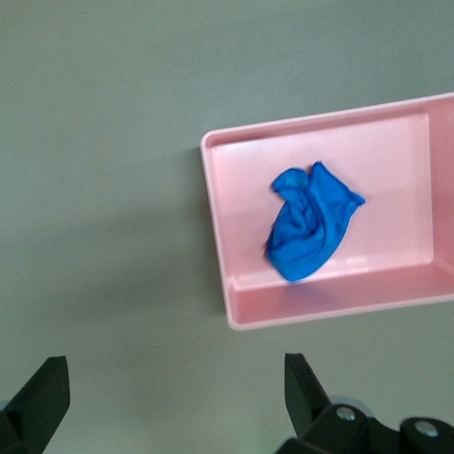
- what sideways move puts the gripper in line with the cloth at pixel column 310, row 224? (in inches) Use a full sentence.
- The arm's lateral step to align the jaws with the cloth at pixel column 310, row 224 is 6.5 in right.
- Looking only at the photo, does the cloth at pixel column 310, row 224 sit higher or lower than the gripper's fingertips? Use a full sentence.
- The cloth at pixel column 310, row 224 is higher in the photo.
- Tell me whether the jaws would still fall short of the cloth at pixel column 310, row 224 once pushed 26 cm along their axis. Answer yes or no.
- Yes.
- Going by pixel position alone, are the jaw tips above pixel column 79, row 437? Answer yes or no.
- Yes.
